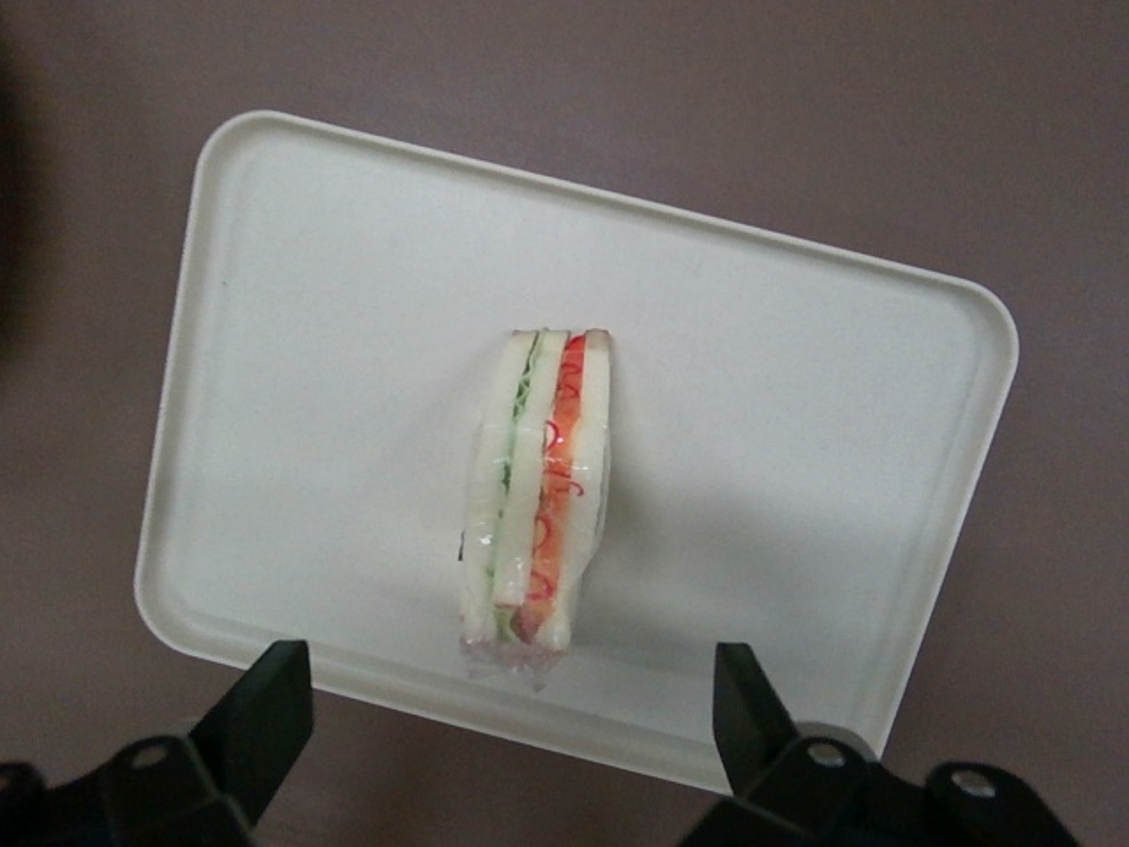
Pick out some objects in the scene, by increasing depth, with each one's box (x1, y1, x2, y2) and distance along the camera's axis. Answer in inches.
- wrapped sandwich: [460, 330, 610, 671]; 9.8 in
- white tray: [136, 113, 1018, 789]; 12.5 in

